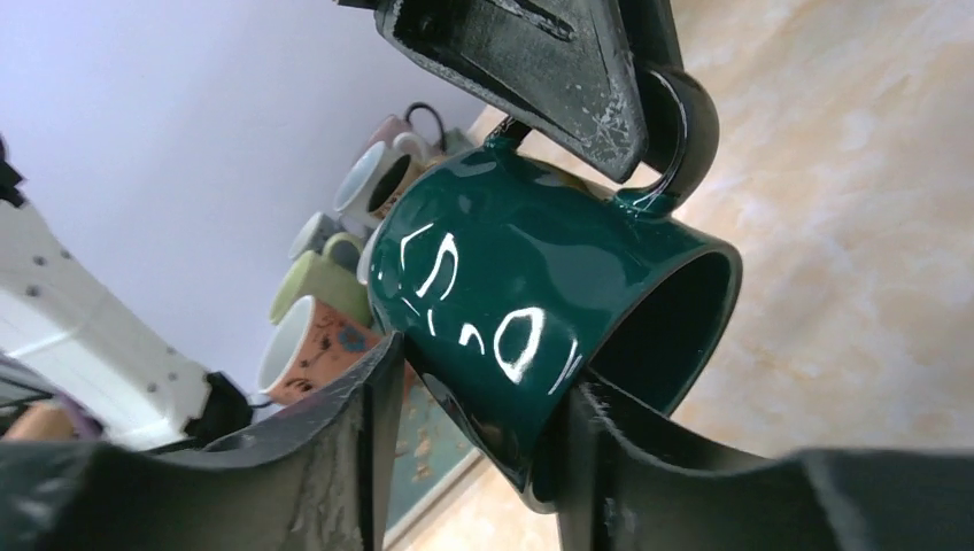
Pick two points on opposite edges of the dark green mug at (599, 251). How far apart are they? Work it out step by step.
Actual size ≈ 9.0 cm
Edges: (429, 389), (709, 164)
Apparent size = sqrt((709 - 429)^2 + (389 - 164)^2) = 359 px
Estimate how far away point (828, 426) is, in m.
0.18
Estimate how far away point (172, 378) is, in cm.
39.1
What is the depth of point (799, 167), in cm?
24.8
